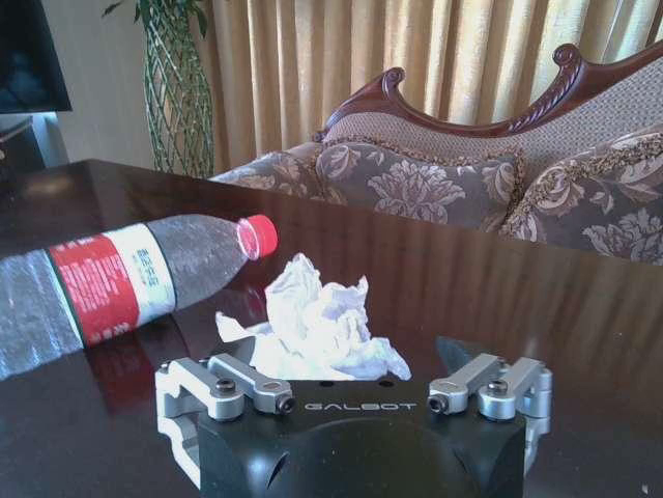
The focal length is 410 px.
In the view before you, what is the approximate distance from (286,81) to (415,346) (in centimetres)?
232.2

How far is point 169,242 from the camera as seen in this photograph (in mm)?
257

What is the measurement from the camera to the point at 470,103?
1899mm

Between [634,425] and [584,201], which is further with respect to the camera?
[584,201]

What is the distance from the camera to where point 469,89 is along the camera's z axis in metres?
1.876

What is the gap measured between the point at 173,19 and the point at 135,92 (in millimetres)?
1014

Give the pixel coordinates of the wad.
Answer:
(311, 331)

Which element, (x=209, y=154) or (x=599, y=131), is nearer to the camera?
(x=599, y=131)

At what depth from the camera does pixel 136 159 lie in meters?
2.645

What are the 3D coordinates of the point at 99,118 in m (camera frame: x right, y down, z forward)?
(-1.364, -0.798, 2.412)

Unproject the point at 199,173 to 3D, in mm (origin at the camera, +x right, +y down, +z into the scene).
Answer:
(-655, -399, 2073)

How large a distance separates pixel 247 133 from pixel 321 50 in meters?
0.713

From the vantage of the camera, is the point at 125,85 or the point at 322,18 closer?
the point at 322,18

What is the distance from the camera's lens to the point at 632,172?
1052mm

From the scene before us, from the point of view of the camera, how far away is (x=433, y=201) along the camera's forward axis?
1.319 metres

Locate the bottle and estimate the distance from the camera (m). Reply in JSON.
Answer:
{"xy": [124, 275], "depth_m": 0.236}

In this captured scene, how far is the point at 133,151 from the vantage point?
2.650 meters

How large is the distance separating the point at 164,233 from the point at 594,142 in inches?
53.69

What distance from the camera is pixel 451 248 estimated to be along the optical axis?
1.182 ft
